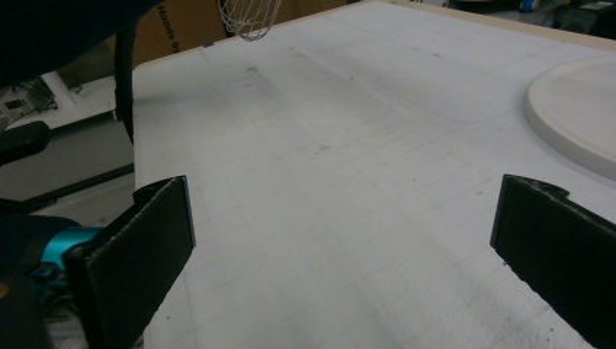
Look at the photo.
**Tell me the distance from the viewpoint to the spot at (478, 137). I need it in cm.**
26

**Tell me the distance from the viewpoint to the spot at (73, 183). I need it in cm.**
140

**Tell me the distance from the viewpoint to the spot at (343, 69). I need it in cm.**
41

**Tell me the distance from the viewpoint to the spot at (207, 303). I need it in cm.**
18

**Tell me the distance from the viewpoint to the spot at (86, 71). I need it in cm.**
216

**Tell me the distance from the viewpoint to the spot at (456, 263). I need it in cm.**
18

